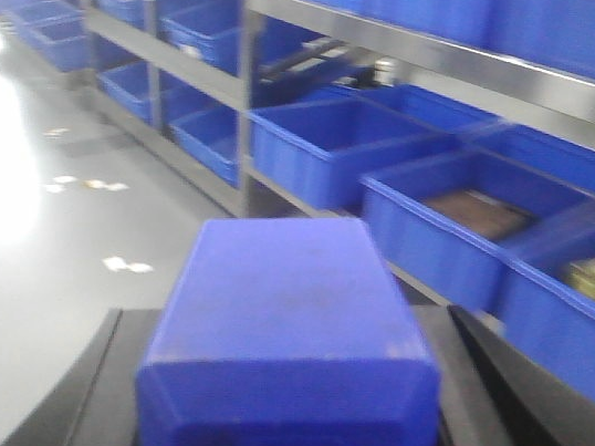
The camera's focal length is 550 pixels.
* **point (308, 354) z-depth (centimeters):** 8
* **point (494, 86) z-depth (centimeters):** 102
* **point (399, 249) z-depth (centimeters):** 124
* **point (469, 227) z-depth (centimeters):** 135
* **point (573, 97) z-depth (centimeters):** 97
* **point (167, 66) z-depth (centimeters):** 202
